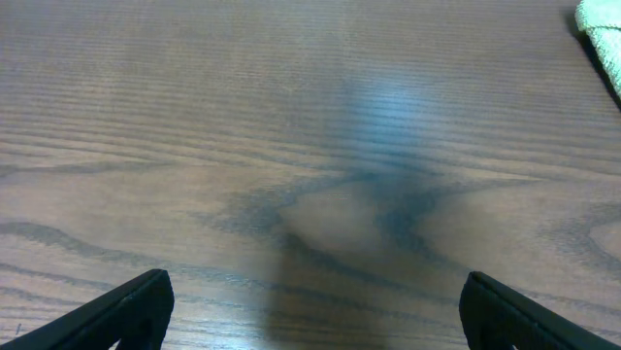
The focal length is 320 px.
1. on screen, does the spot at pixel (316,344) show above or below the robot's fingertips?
below
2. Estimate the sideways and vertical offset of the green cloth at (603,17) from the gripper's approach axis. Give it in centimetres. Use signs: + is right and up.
23.7, 7.5
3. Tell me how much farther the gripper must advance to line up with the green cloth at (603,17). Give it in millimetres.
216
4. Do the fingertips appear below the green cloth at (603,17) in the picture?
yes
